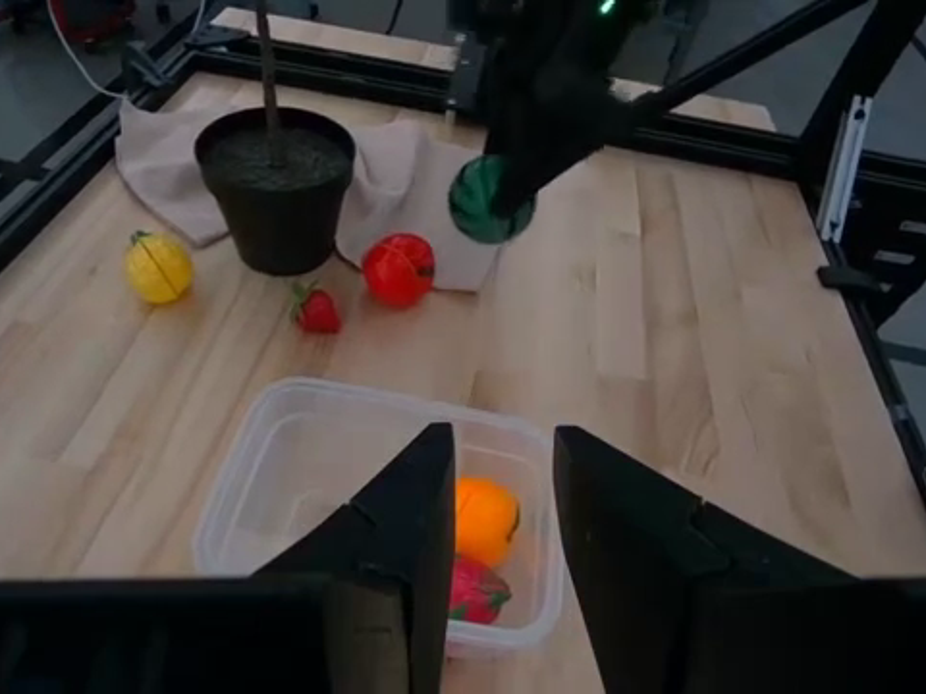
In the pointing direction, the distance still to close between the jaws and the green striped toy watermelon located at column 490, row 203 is 13.1 in.
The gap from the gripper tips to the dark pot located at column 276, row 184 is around 16.2 in.
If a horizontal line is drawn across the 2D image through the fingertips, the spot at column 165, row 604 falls below it.
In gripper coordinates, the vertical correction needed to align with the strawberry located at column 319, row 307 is 2.9 in down.
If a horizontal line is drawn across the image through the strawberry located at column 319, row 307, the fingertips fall below it.
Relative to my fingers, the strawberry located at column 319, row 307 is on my left.
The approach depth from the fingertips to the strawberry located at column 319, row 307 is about 14.3 in.
